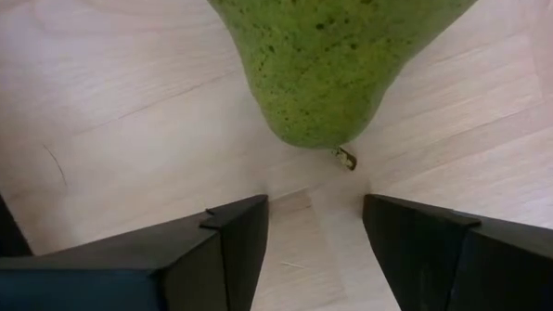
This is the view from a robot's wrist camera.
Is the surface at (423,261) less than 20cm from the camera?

yes

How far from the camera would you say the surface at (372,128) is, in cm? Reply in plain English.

The surface at (372,128) has a depth from the camera of 11.3cm.

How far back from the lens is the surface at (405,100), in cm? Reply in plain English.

Looking through the camera, the surface at (405,100) is about 11.0cm away.

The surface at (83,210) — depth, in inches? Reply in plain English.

Along the camera's viewing axis, the surface at (83,210) is 5.1in out.

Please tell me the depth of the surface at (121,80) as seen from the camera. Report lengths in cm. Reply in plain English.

The surface at (121,80) is at a depth of 11.6cm.

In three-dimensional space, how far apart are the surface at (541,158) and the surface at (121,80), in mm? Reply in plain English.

The distance of the surface at (541,158) from the surface at (121,80) is about 162mm.

